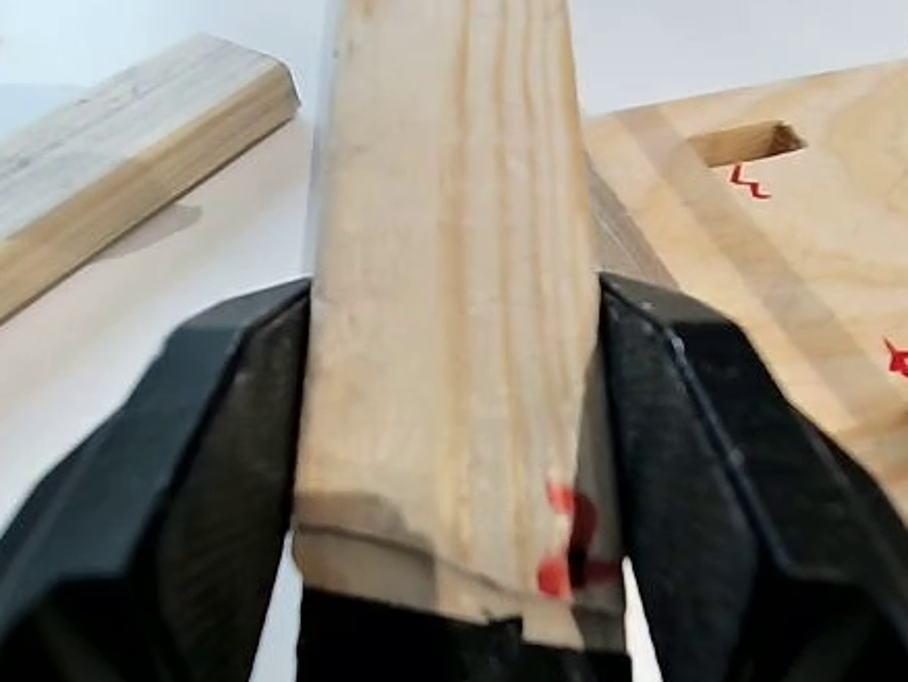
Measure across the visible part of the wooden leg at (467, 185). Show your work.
True span ≈ 4.2 cm
Opposite edges: (318, 185), (587, 185)
Apparent span = 587 - 318 = 269 px
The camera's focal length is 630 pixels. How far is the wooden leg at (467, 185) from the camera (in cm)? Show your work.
Depth = focal length × true span / apparent span = 630 × 4.2 / 269 = 9.8 cm
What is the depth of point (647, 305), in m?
0.080
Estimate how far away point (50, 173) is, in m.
0.154
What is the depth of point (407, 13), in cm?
11.2
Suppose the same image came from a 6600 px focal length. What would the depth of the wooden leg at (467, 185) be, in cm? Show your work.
Depth = focal length × true span / apparent span = 6600 × 4.2 / 269 = 103.0 cm
